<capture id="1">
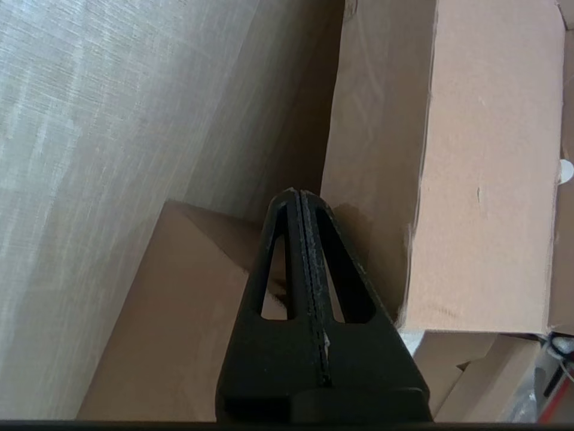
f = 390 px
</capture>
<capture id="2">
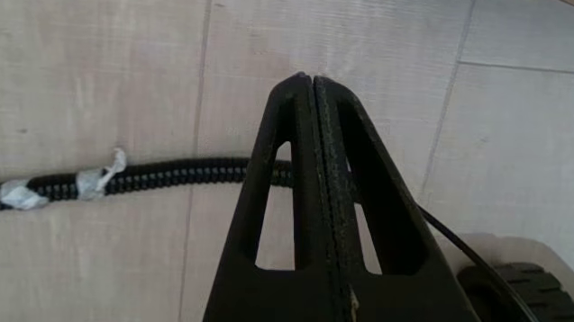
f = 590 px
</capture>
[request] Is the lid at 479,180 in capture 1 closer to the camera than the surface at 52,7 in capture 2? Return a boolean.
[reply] True
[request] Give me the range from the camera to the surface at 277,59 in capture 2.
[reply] 0.452 metres.
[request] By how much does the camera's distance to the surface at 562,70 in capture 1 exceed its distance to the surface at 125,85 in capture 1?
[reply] 0.138 metres.
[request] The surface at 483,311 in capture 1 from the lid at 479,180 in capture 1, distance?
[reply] 0.069 metres.
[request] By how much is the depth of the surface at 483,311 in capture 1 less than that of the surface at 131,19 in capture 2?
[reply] 0.208 metres.
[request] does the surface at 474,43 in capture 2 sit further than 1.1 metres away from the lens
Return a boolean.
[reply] False
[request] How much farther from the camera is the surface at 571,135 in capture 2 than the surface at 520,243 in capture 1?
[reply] 0.288 metres.
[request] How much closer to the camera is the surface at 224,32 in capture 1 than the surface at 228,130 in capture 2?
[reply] 0.268 metres.
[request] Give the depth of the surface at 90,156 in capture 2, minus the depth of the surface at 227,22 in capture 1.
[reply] 0.259 metres.
